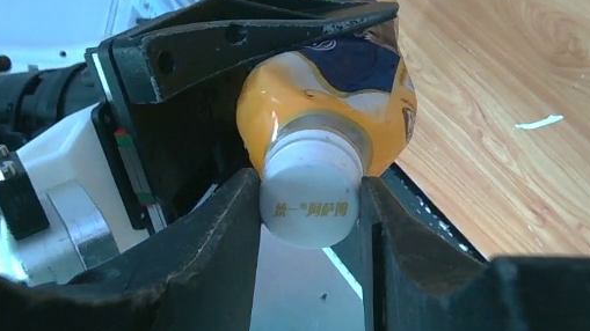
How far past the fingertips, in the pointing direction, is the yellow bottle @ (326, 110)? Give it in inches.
~1.0 in

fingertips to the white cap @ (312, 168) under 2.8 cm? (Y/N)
Y

